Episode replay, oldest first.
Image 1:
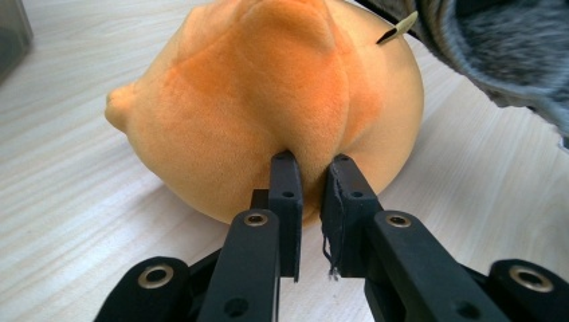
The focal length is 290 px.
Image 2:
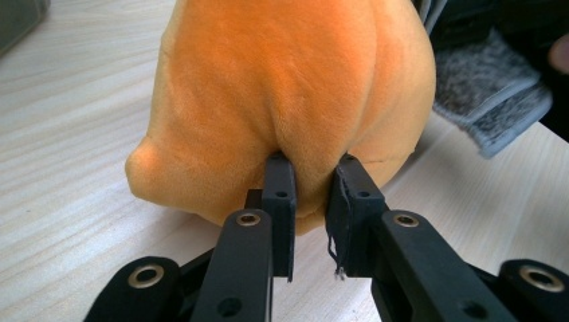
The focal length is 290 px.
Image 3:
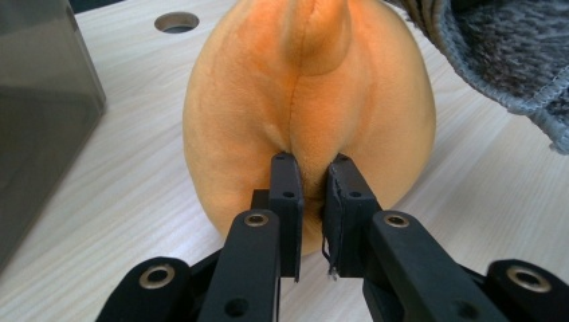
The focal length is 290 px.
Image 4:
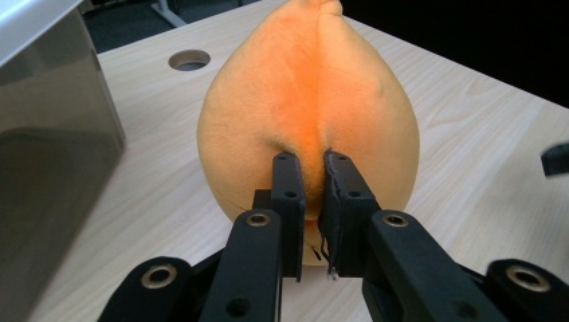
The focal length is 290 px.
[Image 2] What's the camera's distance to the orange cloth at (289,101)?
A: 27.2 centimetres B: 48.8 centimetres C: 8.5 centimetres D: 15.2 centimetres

C

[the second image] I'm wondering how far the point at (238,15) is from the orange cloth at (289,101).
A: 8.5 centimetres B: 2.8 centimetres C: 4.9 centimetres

B

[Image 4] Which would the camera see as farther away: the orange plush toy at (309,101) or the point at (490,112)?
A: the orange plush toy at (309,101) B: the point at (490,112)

B

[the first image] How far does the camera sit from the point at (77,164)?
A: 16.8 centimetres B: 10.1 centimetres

A

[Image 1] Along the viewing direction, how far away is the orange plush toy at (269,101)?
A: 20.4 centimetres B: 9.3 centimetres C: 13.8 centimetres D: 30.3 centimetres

B

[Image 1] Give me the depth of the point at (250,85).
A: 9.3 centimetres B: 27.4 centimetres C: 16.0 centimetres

A

